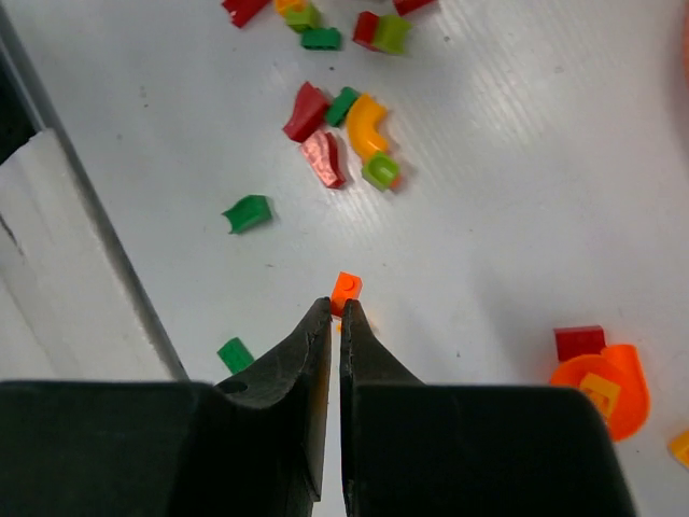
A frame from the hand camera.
[request] The tiny orange brick at x=347, y=288 or the red brick at x=578, y=343, which one's closer?
[reply] tiny orange brick
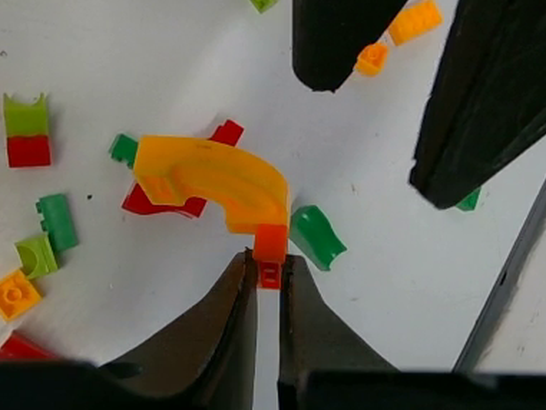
[request] The orange curved lego at x=212, y=178 or the surface at x=52, y=339, which one's closer?
[reply] orange curved lego at x=212, y=178
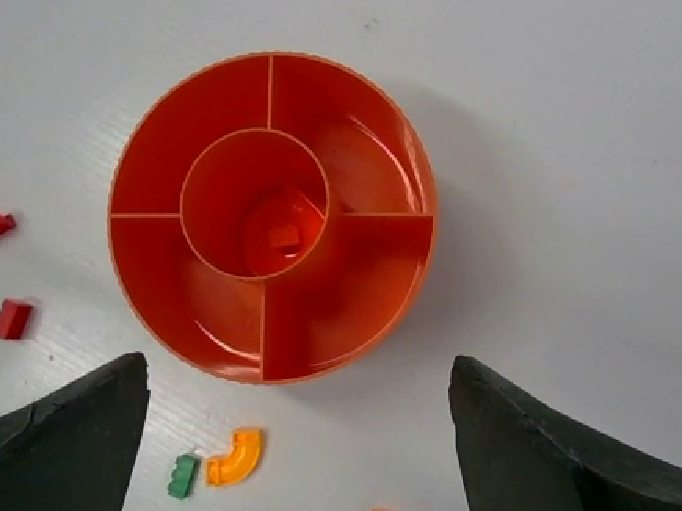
[request] The red brick at x=284, y=234 or the surface at x=138, y=392, which one's closer?
[reply] surface at x=138, y=392
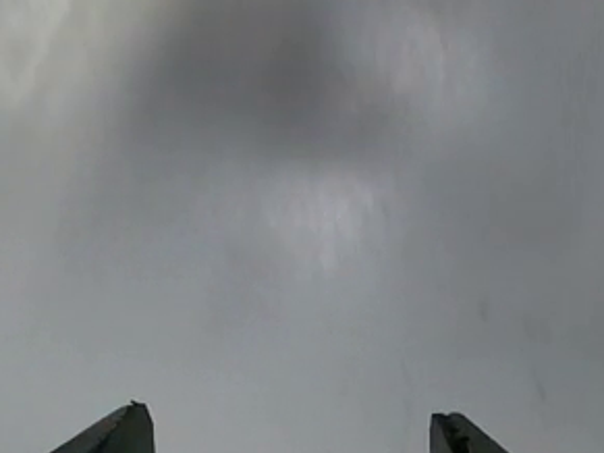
[request] The surface at x=133, y=3 or the surface at x=488, y=389, which one's closer?
[reply] surface at x=133, y=3
